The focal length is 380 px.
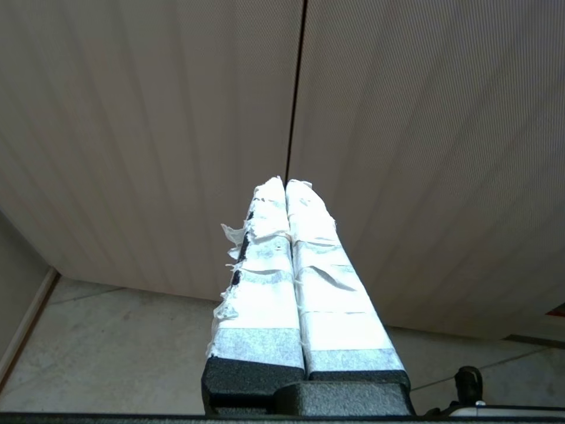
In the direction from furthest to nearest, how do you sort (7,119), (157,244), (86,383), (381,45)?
(86,383), (157,244), (7,119), (381,45)

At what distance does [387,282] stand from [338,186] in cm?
23.0

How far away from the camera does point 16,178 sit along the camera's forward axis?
0.48 meters

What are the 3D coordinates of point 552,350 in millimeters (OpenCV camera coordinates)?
(517, 267, 773)

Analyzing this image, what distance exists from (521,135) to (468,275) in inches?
9.99

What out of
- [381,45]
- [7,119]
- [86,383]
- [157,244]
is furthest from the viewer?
[86,383]

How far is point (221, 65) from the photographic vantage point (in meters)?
0.32

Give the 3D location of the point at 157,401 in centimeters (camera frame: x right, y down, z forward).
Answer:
(-22.0, 33.3, 65.1)

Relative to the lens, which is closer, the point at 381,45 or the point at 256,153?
the point at 381,45

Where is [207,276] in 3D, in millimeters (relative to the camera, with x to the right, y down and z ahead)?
(-128, 109, 640)

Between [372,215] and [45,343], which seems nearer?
[372,215]

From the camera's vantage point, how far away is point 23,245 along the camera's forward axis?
66.2 centimetres

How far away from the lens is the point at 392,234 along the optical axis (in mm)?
486

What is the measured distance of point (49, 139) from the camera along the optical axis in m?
0.41

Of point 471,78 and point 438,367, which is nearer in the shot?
point 471,78

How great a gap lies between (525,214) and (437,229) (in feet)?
0.29

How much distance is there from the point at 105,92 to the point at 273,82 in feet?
0.53

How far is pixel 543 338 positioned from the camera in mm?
731

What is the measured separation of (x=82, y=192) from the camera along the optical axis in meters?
0.49

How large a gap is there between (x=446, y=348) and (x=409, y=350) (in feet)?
0.23

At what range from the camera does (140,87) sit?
34.3 centimetres

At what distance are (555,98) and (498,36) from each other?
0.08 m

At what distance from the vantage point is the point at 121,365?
0.68 meters
